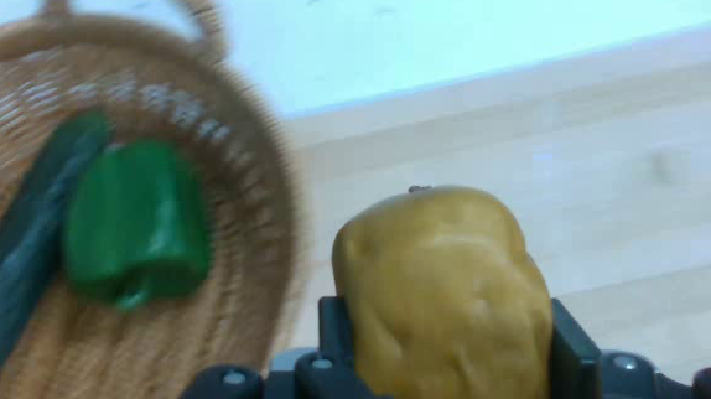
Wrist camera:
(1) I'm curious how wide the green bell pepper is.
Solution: 7.4 centimetres
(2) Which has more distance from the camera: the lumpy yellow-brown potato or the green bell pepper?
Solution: the green bell pepper
